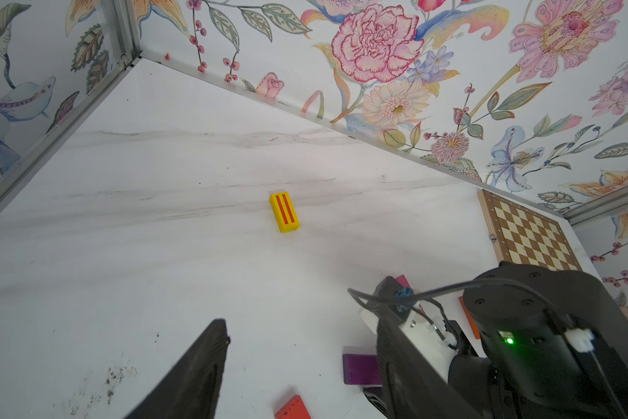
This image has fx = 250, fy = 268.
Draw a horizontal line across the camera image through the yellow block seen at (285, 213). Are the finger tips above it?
No
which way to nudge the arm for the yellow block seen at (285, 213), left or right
Left
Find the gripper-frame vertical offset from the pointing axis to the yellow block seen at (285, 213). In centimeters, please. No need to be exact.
Down by 10 centimeters
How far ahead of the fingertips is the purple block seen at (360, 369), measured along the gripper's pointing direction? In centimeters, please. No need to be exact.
11 centimeters
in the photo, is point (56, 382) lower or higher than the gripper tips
Lower
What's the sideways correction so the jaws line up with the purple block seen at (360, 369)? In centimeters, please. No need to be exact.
Right by 7 centimeters
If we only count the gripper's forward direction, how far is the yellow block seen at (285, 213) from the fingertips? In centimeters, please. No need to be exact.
26 centimeters
